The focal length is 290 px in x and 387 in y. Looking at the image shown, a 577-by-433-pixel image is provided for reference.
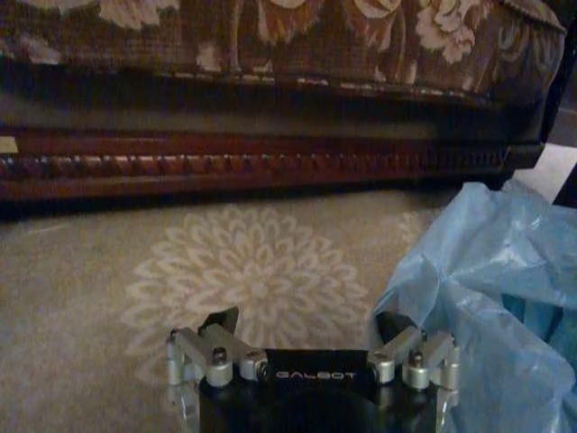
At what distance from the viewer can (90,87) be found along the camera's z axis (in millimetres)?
441

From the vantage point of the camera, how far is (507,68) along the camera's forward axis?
0.72 m

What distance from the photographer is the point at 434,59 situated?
23.39 inches

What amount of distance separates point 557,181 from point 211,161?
1694 mm

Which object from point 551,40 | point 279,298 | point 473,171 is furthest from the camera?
point 473,171

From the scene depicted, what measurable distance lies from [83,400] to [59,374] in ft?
0.15

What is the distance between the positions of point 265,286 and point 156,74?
0.32 m

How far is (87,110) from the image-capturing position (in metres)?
0.45

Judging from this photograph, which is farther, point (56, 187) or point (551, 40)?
point (551, 40)

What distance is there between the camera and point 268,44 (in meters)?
0.44

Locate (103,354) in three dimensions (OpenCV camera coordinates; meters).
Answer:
(-0.266, 0.142, 0.409)

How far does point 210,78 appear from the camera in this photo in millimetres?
443

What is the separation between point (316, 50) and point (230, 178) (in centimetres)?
25.0

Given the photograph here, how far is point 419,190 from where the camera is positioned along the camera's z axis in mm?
1014

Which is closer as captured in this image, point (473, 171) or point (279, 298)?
point (279, 298)

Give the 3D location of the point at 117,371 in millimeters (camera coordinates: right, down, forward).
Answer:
(-240, 155, 398)

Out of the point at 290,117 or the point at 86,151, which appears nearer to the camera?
the point at 86,151

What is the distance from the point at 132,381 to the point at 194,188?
27.9 cm

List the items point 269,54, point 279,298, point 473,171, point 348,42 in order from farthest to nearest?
point 473,171 → point 279,298 → point 348,42 → point 269,54

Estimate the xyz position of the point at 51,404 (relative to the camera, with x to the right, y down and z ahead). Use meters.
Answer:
(-0.294, 0.169, 0.356)

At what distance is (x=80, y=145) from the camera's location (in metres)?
0.46

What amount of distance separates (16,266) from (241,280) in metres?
0.36

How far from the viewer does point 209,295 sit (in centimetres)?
51.5
